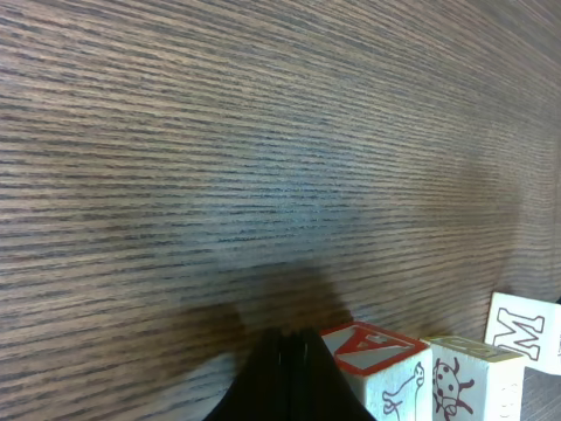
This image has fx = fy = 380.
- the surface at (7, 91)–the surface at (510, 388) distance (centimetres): 16.9
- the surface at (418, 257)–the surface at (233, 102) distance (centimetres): 9.6
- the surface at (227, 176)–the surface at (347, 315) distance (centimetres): 6.3
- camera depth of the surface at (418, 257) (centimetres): 14.9
